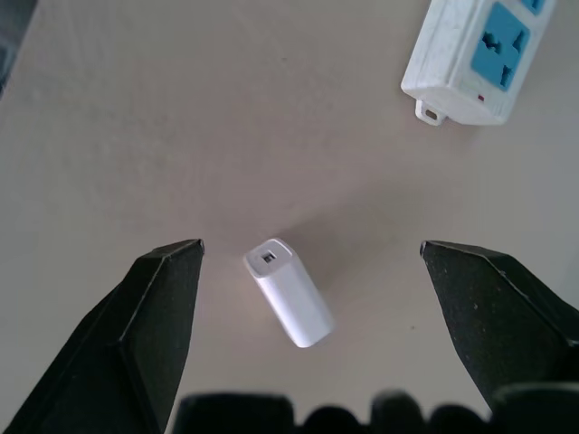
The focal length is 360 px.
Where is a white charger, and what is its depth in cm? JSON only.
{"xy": [282, 278], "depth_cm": 17.1}
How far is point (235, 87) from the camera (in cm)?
17.9
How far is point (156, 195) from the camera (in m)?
0.17
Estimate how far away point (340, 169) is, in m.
0.21
